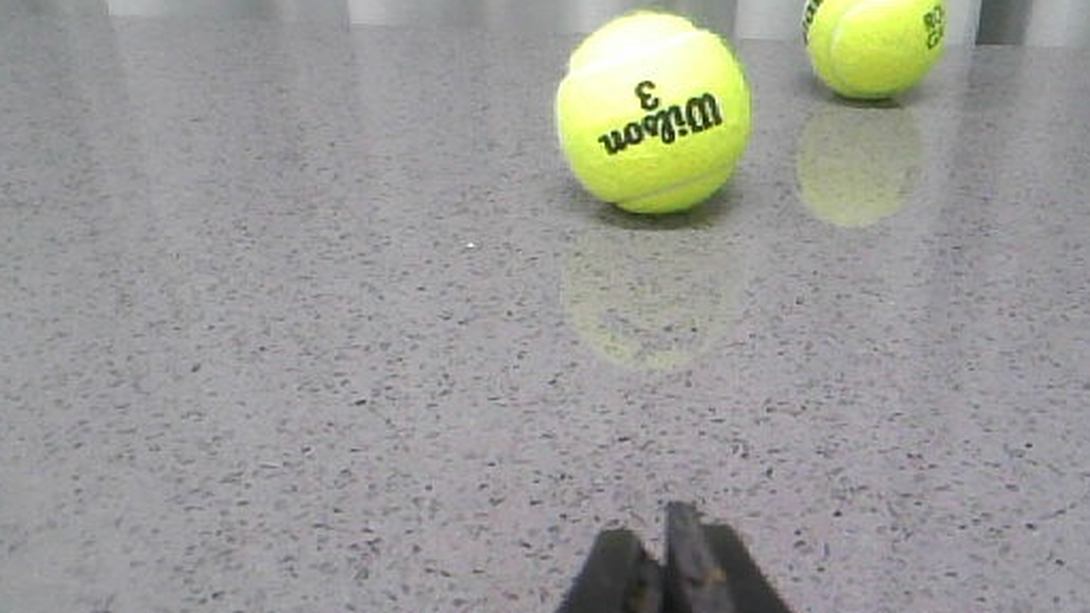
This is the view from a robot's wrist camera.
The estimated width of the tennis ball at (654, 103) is 6.7 centimetres.
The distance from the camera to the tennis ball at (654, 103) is 34.3 centimetres.
